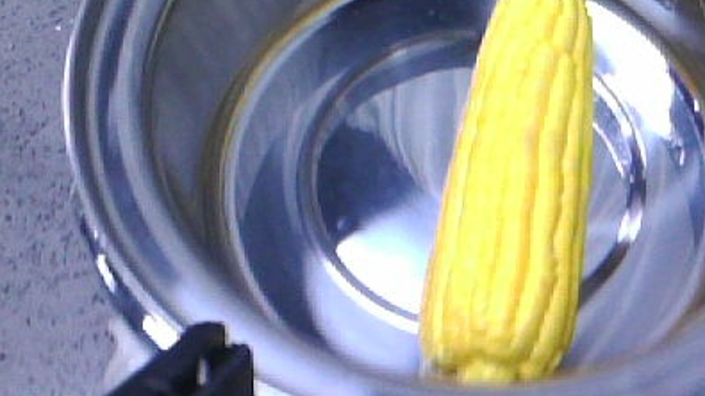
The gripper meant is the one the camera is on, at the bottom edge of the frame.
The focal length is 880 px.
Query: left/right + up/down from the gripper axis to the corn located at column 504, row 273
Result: right 0.004 metres; down 0.061 metres
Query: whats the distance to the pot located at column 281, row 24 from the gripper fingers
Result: ~0.244 metres
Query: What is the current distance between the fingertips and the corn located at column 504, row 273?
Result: ~0.151 metres
